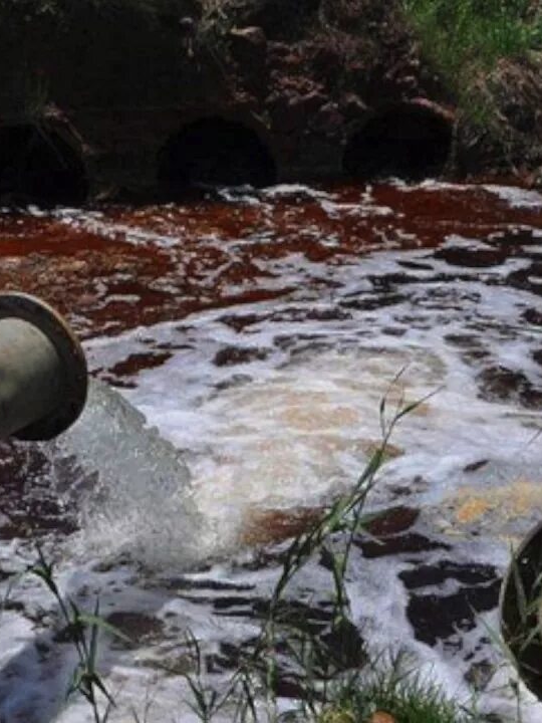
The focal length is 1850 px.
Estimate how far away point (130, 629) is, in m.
5.207
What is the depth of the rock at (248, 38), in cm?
1111.7
